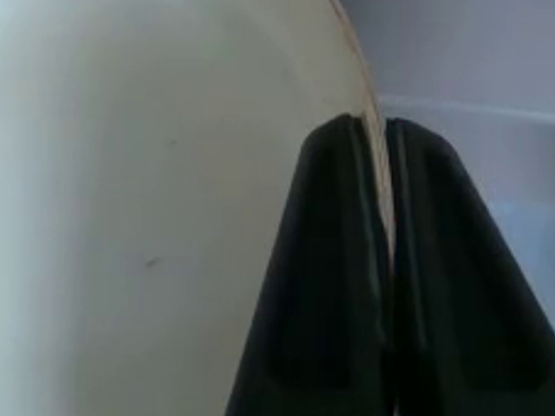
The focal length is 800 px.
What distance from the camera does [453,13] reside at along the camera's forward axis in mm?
551

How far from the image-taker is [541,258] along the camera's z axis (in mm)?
888

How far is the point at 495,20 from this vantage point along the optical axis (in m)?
0.542

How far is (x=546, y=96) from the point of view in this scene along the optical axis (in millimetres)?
520
